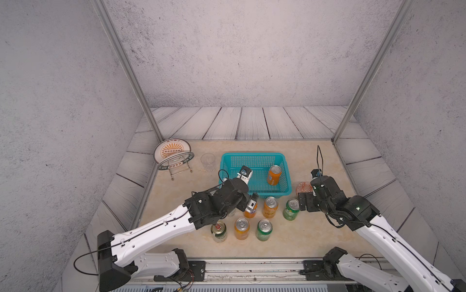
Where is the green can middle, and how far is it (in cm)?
(290, 212), 81.6 cm
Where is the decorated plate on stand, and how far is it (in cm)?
(167, 149), 98.5 cm
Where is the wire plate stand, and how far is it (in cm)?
(177, 164), 105.2 cm
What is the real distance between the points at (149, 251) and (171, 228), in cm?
7.8
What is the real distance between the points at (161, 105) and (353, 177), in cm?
120.6
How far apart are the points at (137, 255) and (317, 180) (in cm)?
52.0
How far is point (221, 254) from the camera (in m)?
0.794
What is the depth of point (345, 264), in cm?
61.0
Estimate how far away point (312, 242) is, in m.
0.823
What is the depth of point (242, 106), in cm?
106.9
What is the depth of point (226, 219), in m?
0.888
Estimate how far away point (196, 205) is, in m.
0.481
